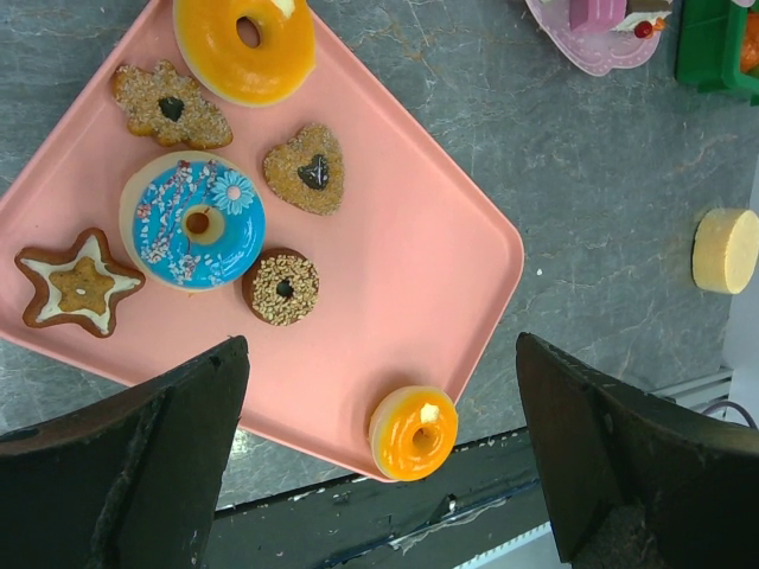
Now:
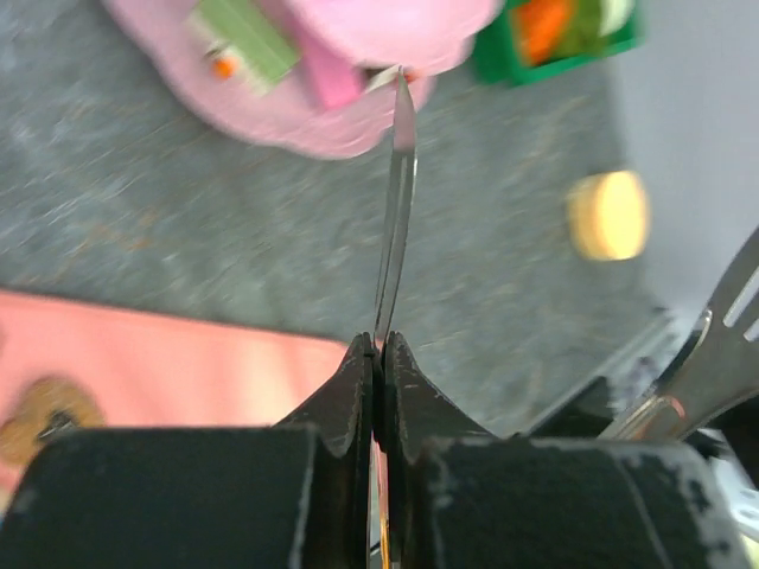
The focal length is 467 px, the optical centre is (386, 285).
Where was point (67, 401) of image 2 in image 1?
[329, 151]
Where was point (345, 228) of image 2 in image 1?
[549, 139]
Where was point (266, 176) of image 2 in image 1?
[515, 57]
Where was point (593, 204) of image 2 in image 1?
[727, 229]
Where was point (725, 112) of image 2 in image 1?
out of view
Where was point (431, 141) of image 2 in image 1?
[628, 104]
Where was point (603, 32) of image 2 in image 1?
out of view
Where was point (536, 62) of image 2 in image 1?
[745, 71]
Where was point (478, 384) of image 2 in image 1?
[585, 343]
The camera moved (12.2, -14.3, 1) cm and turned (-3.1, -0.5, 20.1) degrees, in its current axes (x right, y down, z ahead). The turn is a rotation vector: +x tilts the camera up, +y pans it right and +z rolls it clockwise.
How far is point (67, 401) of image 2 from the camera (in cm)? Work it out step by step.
Same point in image 1: (329, 151)
Lens distortion: small
Corrected for the turn = (329, 151) rotated by (3.1, 0.5, -20.1) degrees = (285, 152)
Disparity in y = 152 - 401 = -249 px
Pixels from centre = 152 - 285 = -133 px
Depth = (focal length * move down - pixels from centre * move ahead) / disparity = (467 * (-14.3) - (-133) * 1) / (-249) = (-6678.1 - (-133)) / (-249) = -6545.1 / (-249) = 26.3 cm
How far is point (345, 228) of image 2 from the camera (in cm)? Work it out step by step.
Same point in image 1: (549, 139)
Lens distortion: small
Corrected for the turn = (549, 139) rotated by (3.1, 0.5, -20.1) degrees = (491, 61)
Disparity in y = 61 - 228 = -167 px
Pixels from centre = 61 - 285 = -224 px
Depth = (focal length * move down - pixels from centre * move ahead) / disparity = (467 * (-14.3) - (-224) * 1) / (-167) = (-6678.1 - (-224)) / (-167) = -6454.1 / (-167) = 38.6 cm
